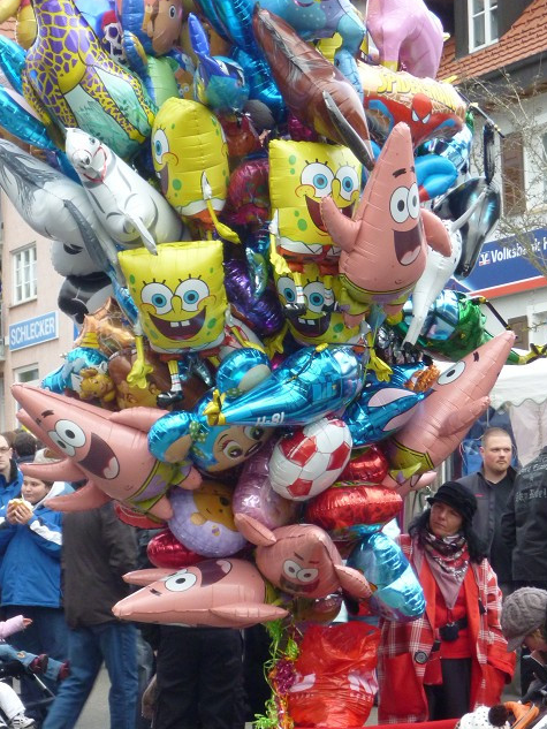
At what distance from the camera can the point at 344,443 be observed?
6.45 m

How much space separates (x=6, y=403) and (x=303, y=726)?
28593mm

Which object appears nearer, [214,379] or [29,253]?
[214,379]

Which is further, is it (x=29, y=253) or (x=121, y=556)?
(x=29, y=253)

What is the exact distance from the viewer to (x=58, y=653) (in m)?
10.7

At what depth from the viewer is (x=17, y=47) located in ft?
23.7

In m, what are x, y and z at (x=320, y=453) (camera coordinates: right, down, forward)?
(0.20, 0.38, 6.36)

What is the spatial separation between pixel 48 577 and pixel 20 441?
4.77 feet

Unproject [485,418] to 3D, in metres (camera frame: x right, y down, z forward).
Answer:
(2.14, 0.55, 15.13)

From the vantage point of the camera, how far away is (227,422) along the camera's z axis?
634cm

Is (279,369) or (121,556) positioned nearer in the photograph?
(279,369)

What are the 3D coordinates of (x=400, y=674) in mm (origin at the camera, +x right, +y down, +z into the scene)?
(621, 1519, 7336)

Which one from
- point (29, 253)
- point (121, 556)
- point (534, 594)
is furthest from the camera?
point (29, 253)

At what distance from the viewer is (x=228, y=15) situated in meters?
6.50

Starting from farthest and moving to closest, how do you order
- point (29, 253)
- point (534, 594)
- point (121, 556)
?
point (29, 253) > point (121, 556) > point (534, 594)

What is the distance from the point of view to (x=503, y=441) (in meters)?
10.1

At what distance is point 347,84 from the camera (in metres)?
6.38

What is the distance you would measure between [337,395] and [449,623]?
1692 millimetres

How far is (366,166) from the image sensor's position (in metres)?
6.49

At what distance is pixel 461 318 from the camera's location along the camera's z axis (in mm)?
7370

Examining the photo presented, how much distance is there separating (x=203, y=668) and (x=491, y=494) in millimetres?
3136

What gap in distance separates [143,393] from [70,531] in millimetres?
2352

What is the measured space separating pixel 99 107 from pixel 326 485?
6.36 ft
